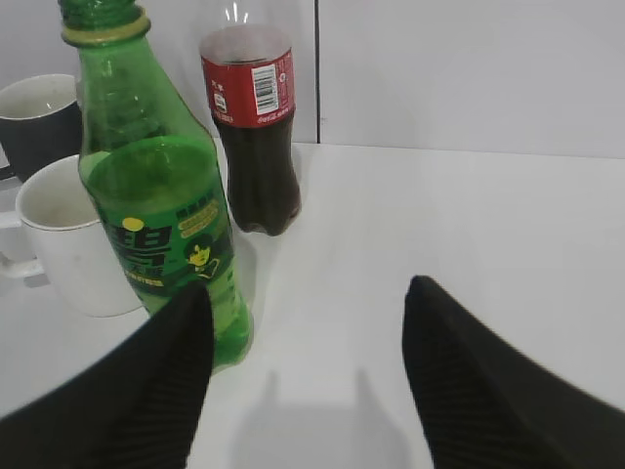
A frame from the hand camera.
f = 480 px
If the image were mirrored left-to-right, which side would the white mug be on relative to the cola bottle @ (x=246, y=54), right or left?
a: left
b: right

b: right

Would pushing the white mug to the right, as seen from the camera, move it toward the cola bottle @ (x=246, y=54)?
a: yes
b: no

a: yes

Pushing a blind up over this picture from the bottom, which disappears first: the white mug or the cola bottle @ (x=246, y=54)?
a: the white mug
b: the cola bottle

a: the white mug

